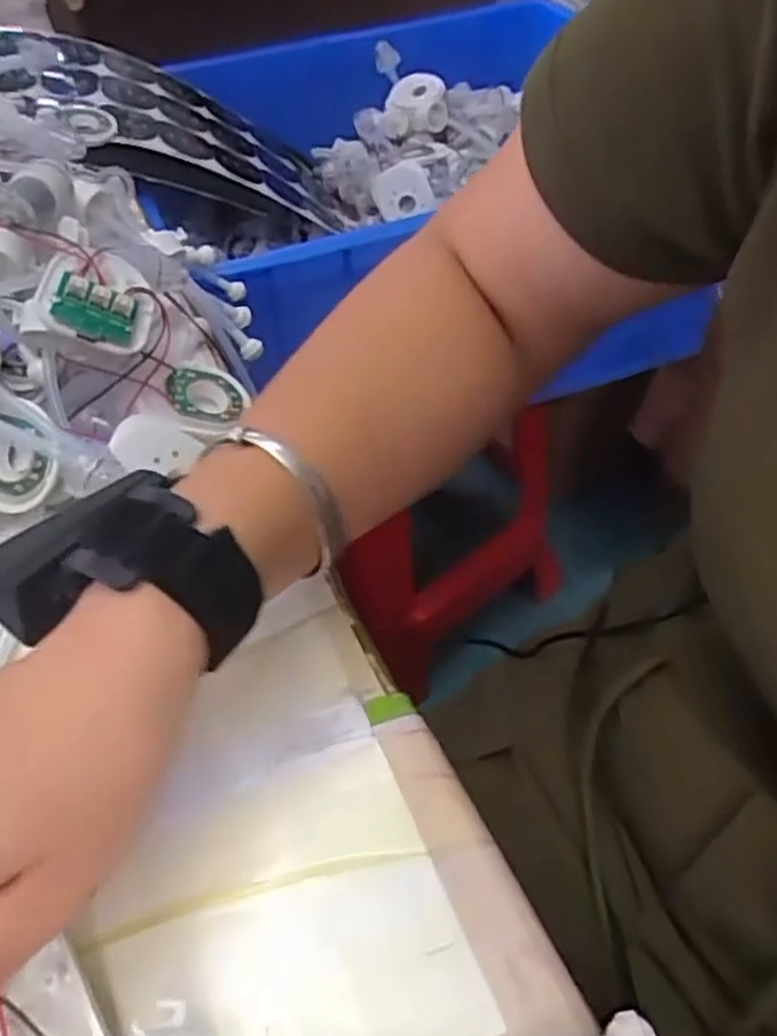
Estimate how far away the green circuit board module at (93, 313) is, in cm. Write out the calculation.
Edge pixels: (53, 296), (135, 328)
True size: about 3.9 cm
Size in pixels = sqrt((135 - 53)^2 + (328 - 296)^2) = 88 px
Focal length: about 800 px
Distance = focal length * true size / size in pixels = 800 * 3.9 / 88 = 35.5 cm
